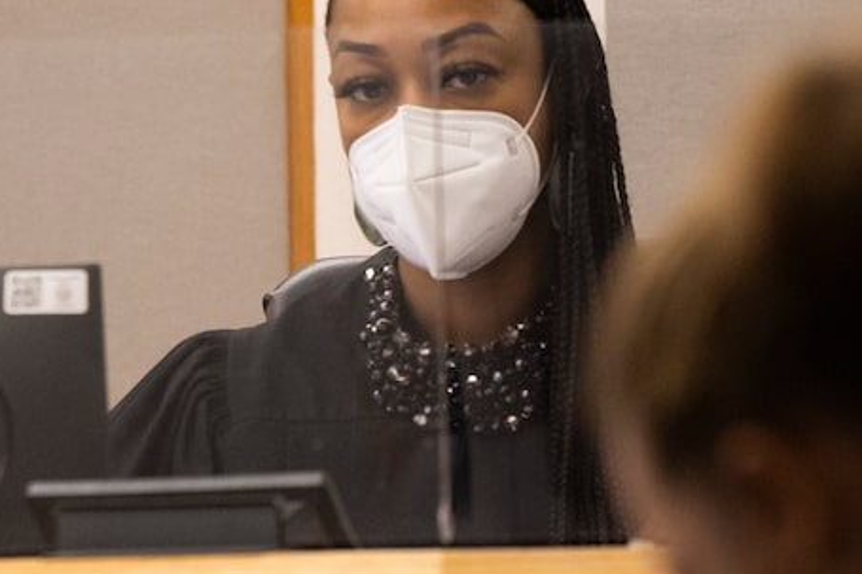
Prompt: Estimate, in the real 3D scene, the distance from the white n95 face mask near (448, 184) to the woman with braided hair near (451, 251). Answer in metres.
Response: 0.04m.

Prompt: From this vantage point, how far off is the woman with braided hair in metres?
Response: 1.70m.

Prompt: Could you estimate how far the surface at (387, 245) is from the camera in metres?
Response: 1.71m.

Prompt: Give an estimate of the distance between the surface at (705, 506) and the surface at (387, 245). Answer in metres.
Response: 0.78m.

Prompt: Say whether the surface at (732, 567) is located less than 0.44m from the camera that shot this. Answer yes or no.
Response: No.

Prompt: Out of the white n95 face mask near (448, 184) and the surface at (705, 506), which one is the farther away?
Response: The white n95 face mask near (448, 184).

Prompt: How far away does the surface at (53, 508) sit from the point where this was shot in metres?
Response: 1.50m.

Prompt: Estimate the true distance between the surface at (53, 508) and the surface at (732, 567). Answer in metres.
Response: 0.64m.

